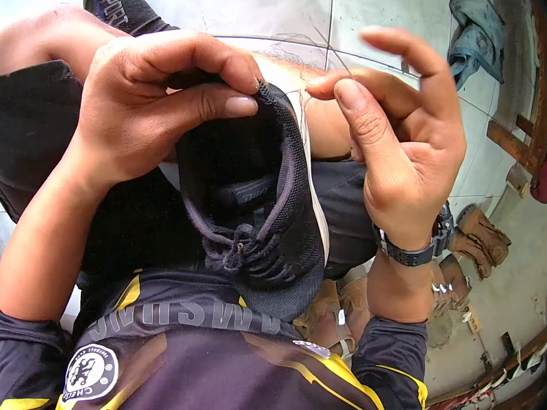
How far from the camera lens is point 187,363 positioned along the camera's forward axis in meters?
0.140

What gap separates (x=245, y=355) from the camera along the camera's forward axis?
163 mm

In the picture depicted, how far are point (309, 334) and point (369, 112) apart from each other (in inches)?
23.26

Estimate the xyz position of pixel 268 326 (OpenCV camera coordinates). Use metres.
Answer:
(-0.002, 0.133, 0.233)

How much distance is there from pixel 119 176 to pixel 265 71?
0.562ft

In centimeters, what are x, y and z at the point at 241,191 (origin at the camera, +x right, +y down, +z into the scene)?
(-2.5, -1.1, 18.2)

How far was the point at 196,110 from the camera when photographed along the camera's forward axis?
0.117 m

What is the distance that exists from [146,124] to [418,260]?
0.214 meters

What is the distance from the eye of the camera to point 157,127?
106mm

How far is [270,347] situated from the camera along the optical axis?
6.92 inches

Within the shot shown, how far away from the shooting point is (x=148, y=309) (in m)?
0.190

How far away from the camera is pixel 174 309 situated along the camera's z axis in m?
0.203

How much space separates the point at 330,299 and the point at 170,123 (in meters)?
0.561

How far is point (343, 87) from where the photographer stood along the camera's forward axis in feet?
0.381

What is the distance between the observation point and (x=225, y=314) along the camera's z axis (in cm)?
22.2

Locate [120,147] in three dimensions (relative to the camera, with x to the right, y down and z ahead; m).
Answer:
(-0.082, -0.032, 0.104)
